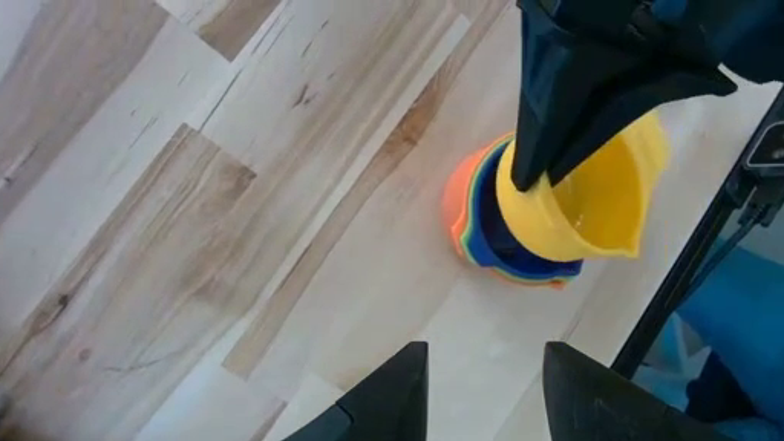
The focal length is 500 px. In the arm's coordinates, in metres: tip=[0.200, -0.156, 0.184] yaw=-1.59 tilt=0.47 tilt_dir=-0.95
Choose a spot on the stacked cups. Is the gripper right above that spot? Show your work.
Stacked cups: at (493, 247)
Where the gripper would land: (340, 288)
Offset right in the picture: about 0.069 m
Offset up in the picture: about 0.024 m
Picture right, in the arm's axes = (cos(yaw), sin(yaw)) = (cos(-1.59), sin(-1.59)) = (-0.019, -1.000)
Picture up, in the arm's axes = (-sin(yaw), cos(yaw)) = (1.000, -0.019)
Move = offset right * picture right + offset up * picture up = 0.069 * (-0.019, -1.000) + 0.024 * (1.000, -0.019) = (0.023, -0.069) m
Target = tip + move = (0.200, -0.156) + (0.023, -0.069) = (0.223, -0.225) m
Length of the move = sqrt(0.023^2 + (-0.069)^2) = 0.073 m
Lined up (within 0.02 m)? 0.073 >= 0.02, so no
